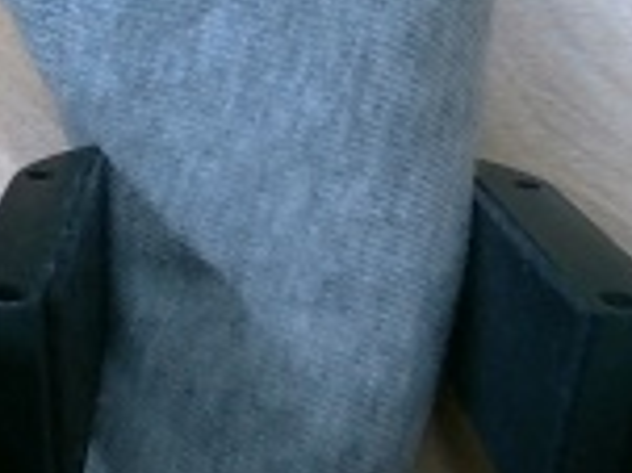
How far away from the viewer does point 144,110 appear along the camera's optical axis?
8.5 cm

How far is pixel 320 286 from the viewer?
0.082 m

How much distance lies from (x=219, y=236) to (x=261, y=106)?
1.3 centimetres

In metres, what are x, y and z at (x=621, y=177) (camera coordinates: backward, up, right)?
(-0.113, 0.007, 0.036)

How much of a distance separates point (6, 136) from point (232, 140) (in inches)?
2.49

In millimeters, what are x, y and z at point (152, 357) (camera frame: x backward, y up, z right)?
(-89, -12, -16)

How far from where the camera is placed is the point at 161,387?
8.9 centimetres

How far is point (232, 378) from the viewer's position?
0.281 feet

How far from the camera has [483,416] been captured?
8.9 centimetres

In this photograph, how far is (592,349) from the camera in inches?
2.86

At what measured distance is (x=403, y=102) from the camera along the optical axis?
81 millimetres

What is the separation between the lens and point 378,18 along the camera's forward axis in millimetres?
80

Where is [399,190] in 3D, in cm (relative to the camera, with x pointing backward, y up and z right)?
(-8.2, 0.4, 0.7)

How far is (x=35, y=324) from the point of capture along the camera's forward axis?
0.068m

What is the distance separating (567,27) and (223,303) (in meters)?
0.060

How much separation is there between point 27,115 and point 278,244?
6.6cm

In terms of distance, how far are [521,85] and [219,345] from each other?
5.5 centimetres
